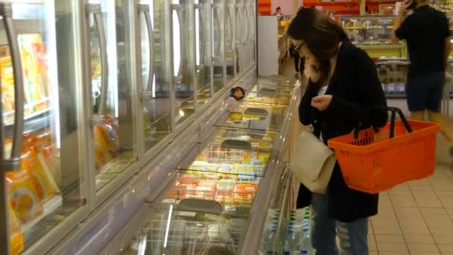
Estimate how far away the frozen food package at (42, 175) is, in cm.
195.5
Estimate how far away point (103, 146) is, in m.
2.506
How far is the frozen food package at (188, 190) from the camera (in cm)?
297.7
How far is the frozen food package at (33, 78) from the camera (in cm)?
187.5
